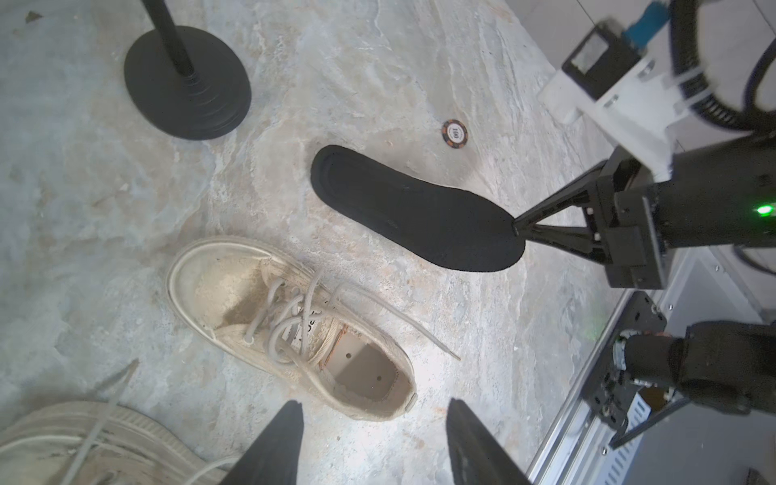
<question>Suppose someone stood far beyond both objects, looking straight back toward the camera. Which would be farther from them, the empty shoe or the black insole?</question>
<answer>the empty shoe</answer>
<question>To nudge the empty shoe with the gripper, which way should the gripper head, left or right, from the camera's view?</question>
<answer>left</answer>
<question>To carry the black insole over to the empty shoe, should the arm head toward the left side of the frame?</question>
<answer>yes</answer>
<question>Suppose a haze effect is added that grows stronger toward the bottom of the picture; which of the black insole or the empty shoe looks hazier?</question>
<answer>the empty shoe</answer>
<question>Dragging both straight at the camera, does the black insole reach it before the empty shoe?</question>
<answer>no</answer>
